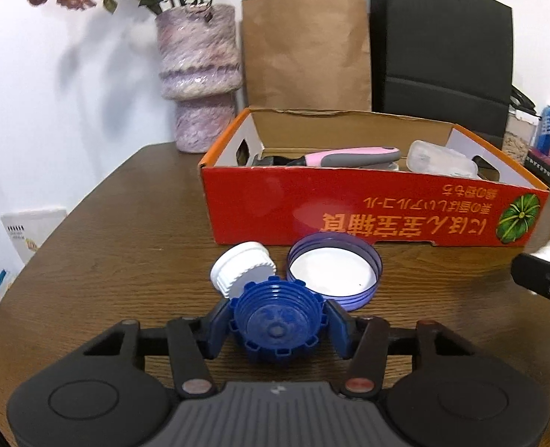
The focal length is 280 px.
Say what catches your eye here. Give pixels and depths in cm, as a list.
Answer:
- white cap (244, 269): 16.0 cm
- dark blue ribbed cap (277, 316): 14.1 cm
- red cardboard box (355, 215): 20.6 cm
- purple lid (333, 271): 19.4 cm
- wooden table (113, 249): 23.6 cm

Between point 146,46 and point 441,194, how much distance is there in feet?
1.827

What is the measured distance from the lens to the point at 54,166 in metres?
0.570

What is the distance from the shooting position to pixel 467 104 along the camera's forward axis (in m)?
0.351

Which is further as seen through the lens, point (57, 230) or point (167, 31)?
point (167, 31)

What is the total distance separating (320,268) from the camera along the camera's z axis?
19.8cm

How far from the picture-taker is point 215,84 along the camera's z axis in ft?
1.200

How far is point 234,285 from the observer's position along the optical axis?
0.529ft

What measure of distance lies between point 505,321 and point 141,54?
2.193 ft

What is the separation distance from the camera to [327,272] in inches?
7.61

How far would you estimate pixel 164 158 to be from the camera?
1.418 ft

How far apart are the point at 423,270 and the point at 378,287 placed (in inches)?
1.86

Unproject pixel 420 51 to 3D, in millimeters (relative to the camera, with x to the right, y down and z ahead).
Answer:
(219, -266, 322)

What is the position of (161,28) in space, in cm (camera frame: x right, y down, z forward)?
(-17.0, -29.5, 31.7)

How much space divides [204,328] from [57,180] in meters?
0.774

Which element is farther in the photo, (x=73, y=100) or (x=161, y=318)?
(x=73, y=100)

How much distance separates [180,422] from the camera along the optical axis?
43 mm

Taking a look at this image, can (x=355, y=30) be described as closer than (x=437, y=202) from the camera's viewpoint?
No
